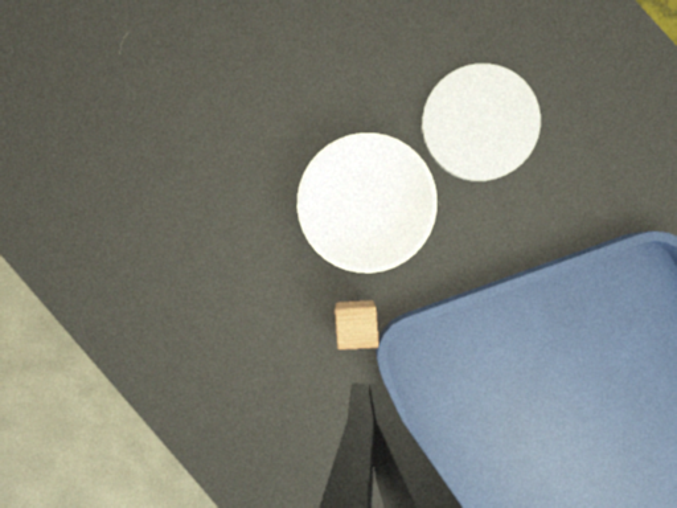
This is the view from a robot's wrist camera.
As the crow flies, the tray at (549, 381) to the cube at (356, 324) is 6.9 in.
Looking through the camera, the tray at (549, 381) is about 10.2 in away.
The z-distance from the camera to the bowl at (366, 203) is 10.3 in.
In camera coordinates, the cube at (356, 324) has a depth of 9.3 in.
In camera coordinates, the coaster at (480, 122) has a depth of 10.1 in.
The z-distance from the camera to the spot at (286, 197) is 10.6 in.
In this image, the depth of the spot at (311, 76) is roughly 10.5 in.
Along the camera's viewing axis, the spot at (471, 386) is 10.3 in out.
